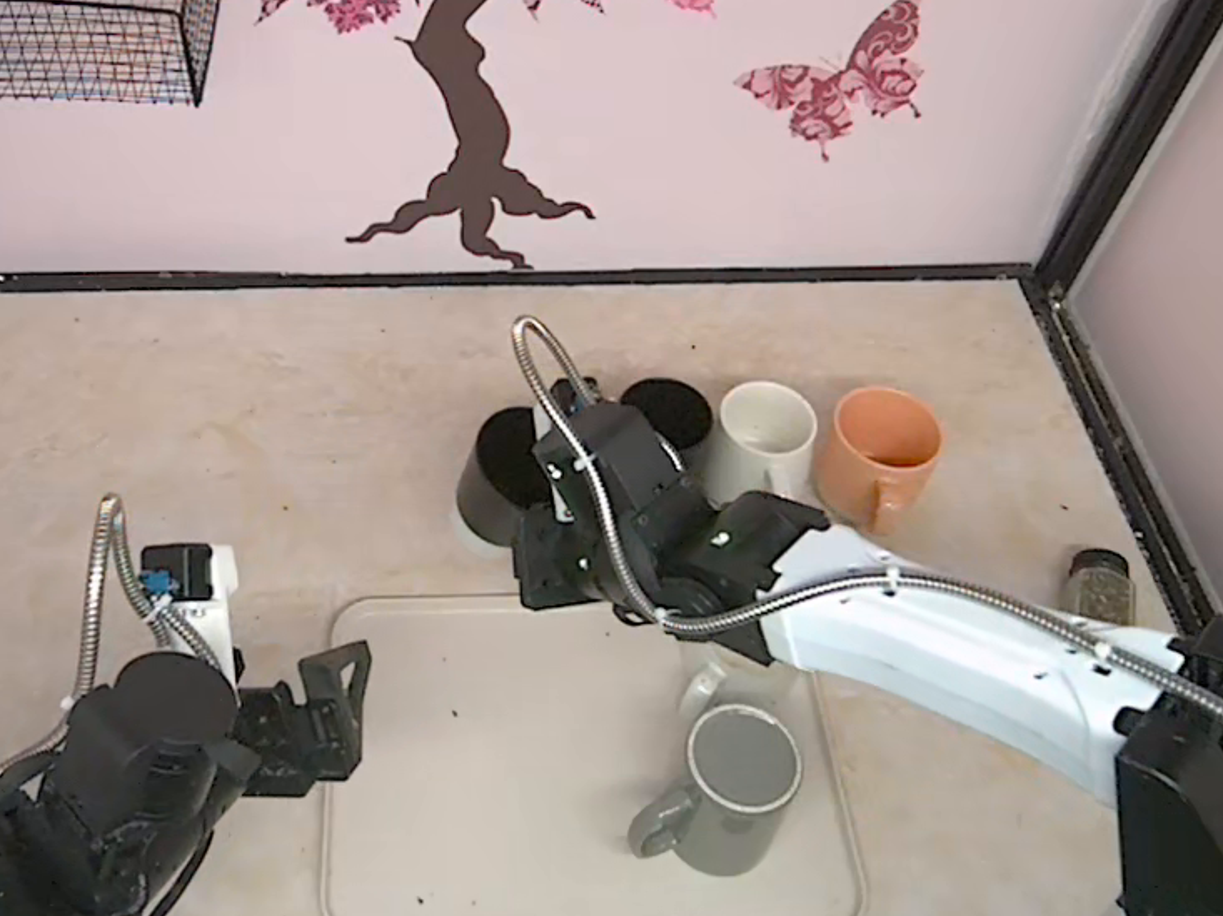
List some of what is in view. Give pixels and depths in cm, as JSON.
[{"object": "peach orange mug", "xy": [878, 468], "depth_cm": 98.6}, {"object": "white ribbed-bottom mug", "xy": [765, 439], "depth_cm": 107.7}, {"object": "cream beige mug", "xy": [741, 704], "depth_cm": 81.9}, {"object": "grey mug", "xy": [744, 766], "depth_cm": 79.3}, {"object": "translucent plastic tray", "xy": [514, 744], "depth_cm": 92.4}]
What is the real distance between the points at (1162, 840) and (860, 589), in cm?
15.6
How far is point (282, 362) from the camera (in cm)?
117.2
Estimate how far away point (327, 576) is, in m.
1.014
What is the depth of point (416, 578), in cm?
101.2
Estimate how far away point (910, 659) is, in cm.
55.0
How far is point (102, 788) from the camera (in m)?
0.521
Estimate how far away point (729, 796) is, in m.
0.781
